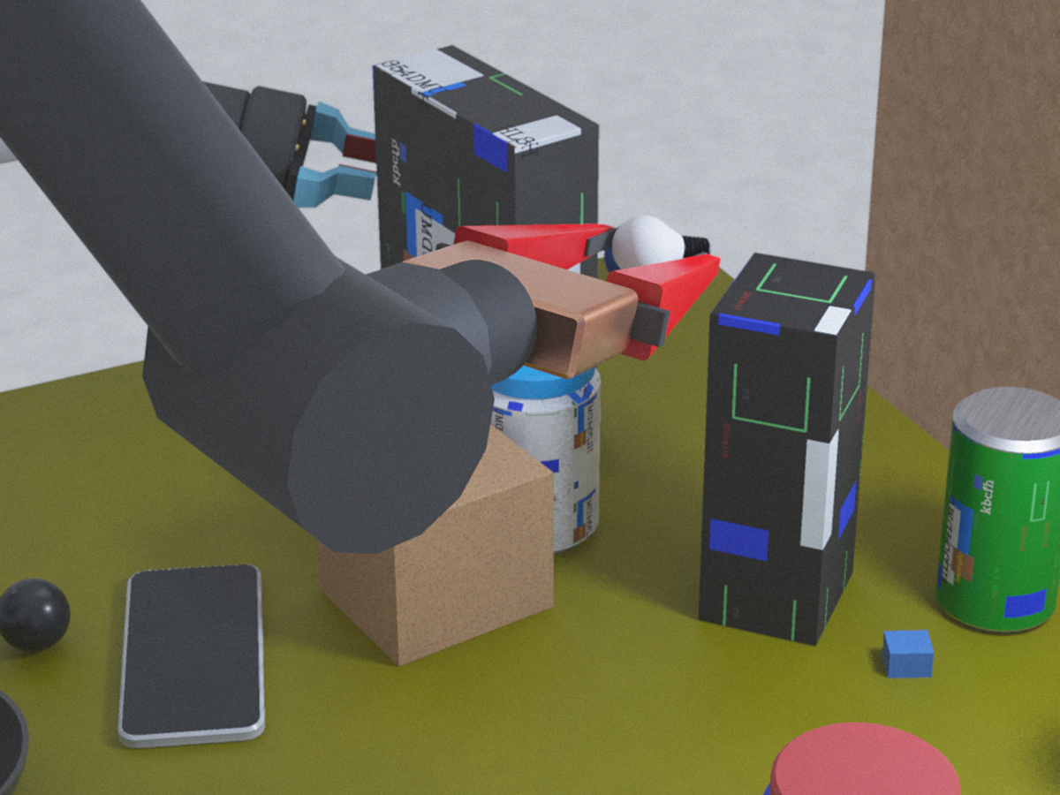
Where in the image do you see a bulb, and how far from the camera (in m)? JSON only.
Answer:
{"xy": [653, 243], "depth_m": 1.044}

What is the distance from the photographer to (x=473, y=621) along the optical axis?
126.7 centimetres

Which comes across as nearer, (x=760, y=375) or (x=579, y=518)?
(x=760, y=375)

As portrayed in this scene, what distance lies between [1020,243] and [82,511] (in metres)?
0.670

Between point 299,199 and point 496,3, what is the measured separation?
284.1 cm

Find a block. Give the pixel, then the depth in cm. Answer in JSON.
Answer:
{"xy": [907, 654], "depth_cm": 123.2}

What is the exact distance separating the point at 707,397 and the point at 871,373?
645 millimetres

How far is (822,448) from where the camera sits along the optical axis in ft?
3.947

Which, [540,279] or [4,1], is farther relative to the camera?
[540,279]

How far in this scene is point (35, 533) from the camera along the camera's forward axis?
4.481 feet

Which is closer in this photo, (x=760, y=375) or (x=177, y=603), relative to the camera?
(x=760, y=375)

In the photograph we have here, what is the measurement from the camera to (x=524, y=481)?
1.245m

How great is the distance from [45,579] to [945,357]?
725 mm

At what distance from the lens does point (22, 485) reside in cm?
141.2

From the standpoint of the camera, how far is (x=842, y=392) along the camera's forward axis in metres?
1.205

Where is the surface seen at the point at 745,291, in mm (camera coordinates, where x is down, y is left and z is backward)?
(-55, -112, -1210)

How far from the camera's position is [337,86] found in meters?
3.926

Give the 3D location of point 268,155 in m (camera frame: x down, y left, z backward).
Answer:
(-0.155, 0.168, -1.496)

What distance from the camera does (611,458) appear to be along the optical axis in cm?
143.6
